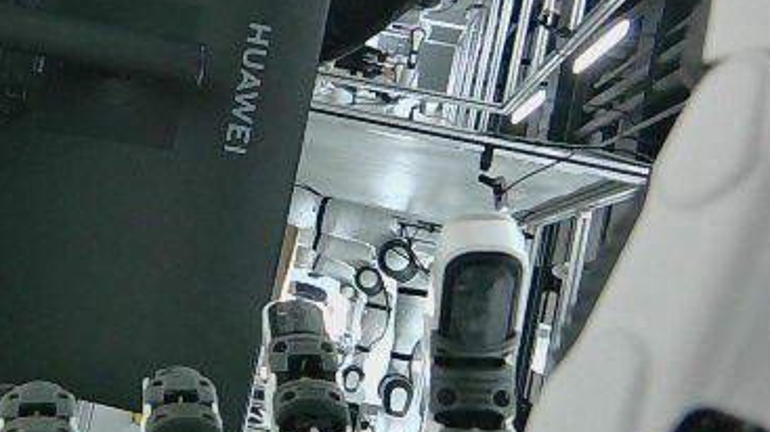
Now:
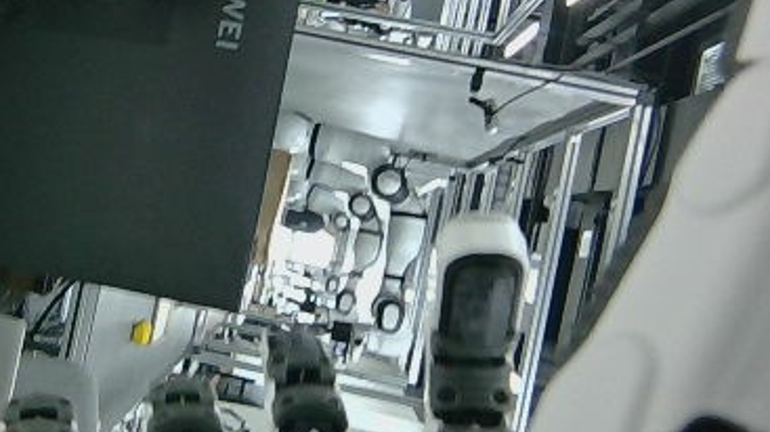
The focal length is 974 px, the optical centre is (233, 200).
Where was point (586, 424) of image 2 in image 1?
on the gripper
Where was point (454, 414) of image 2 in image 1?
on the gripper
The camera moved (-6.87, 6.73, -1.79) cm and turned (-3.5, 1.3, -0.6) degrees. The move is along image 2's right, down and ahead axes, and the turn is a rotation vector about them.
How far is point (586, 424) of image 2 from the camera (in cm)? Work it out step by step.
Match in image 1: it moves with the camera, so can't triangulate
Depth by eye ≈ 8.5 cm
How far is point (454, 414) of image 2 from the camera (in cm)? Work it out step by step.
Match in image 1: it moves with the camera, so can't triangulate
Depth by eye ≈ 19.2 cm
